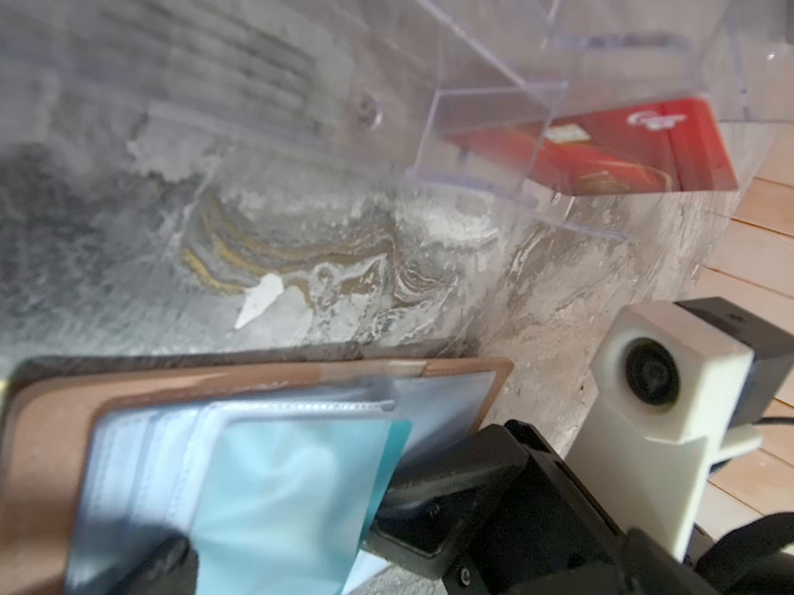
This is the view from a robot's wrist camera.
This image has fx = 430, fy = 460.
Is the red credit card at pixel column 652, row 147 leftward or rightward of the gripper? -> Right.
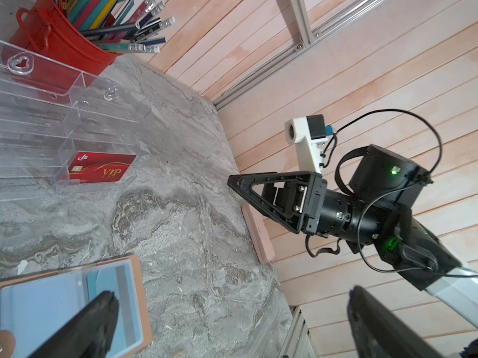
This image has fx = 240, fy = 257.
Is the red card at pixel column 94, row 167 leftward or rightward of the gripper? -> Left.
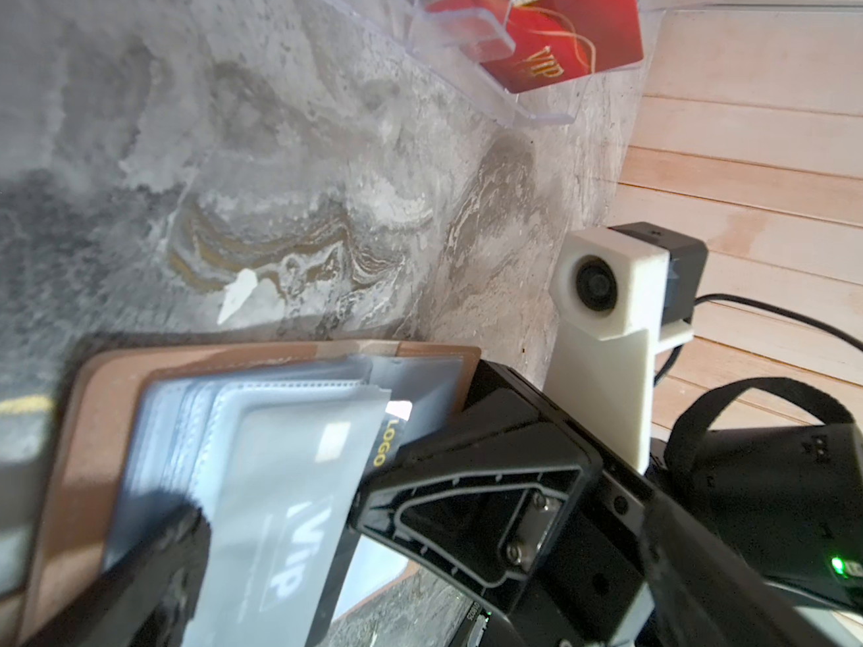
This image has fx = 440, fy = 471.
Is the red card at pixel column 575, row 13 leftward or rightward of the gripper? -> Right.
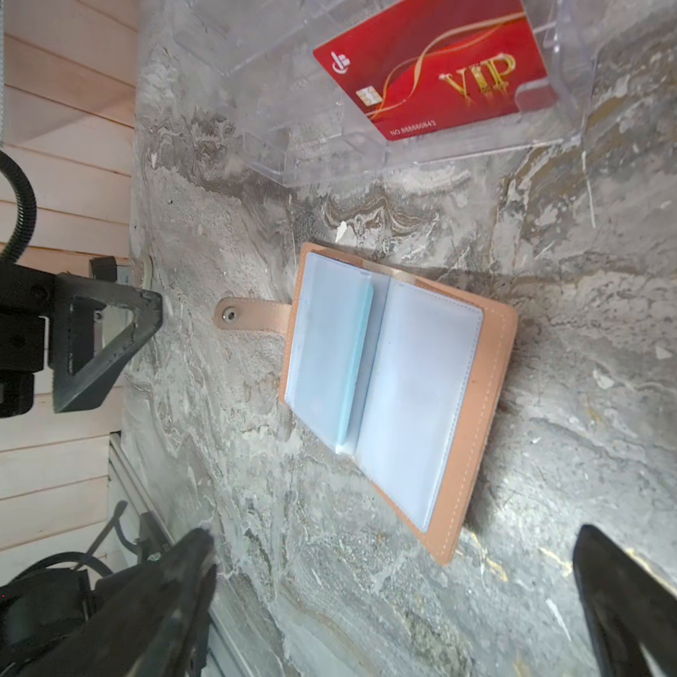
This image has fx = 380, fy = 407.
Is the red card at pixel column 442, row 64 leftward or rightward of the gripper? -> Right.
